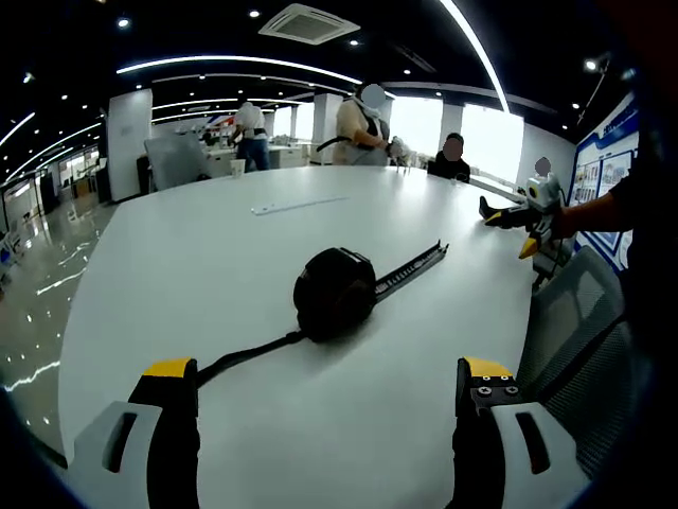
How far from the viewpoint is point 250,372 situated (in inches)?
7.16

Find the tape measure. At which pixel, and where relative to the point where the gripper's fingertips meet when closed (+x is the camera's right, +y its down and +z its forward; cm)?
[334,292], offset (-0.3, -3.0, 7.4)

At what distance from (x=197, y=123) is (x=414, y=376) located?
7133mm

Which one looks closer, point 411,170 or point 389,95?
point 411,170

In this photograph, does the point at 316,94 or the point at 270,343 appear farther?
the point at 316,94

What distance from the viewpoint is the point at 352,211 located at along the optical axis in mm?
598

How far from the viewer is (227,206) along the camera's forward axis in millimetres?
583

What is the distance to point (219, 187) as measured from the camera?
2.596 ft

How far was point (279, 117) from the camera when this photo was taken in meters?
5.502

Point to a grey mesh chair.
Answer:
[577, 329]

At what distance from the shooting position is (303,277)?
20.4 cm

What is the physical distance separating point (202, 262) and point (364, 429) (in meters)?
0.335

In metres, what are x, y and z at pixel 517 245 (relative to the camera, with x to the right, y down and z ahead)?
(0.587, -0.041, 0.536)

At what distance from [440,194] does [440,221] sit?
463 mm

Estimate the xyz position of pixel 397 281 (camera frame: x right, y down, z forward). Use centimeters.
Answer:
(9.3, 3.4, 31.6)

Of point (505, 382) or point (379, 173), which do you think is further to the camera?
point (379, 173)

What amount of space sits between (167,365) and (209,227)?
44.3 centimetres

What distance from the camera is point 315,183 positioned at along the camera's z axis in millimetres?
861

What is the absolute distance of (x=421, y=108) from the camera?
4391mm
